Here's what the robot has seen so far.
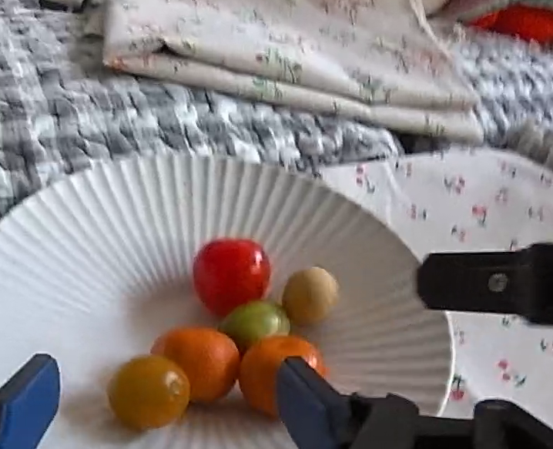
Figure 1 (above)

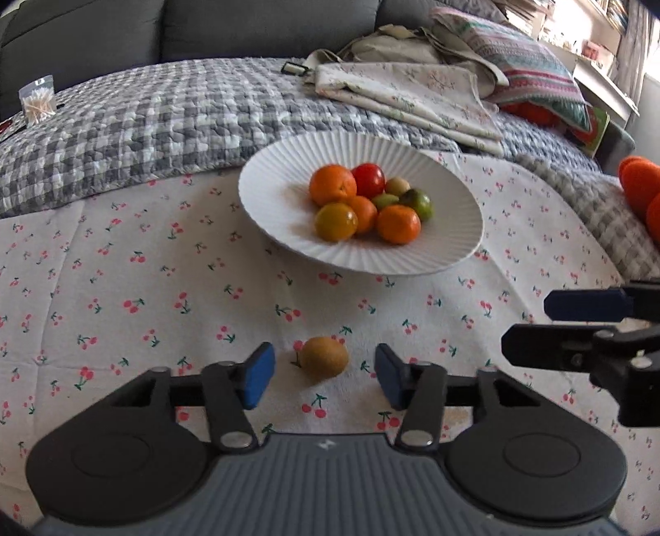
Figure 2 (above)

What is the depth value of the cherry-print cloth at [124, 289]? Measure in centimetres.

Maybe 20.1 centimetres.

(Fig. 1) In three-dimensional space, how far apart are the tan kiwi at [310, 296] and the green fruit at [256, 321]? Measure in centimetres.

2.9 centimetres

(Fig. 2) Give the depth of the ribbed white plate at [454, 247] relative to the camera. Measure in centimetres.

Roughly 22.2 centimetres.

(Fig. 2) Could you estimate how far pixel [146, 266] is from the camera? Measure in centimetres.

About 21.8 centimetres from the camera.

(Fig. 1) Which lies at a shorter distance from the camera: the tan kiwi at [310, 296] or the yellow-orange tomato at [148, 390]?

That would be the yellow-orange tomato.

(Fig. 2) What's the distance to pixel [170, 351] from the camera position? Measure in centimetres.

It's roughly 17.7 centimetres from the lens.

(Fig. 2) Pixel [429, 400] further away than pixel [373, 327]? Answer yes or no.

no

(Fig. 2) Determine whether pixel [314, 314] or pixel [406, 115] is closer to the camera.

Closer: pixel [314, 314]

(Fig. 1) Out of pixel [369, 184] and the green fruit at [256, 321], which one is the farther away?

Pixel [369, 184] is the farther one.

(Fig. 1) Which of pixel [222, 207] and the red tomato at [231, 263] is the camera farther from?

Pixel [222, 207] is farther.

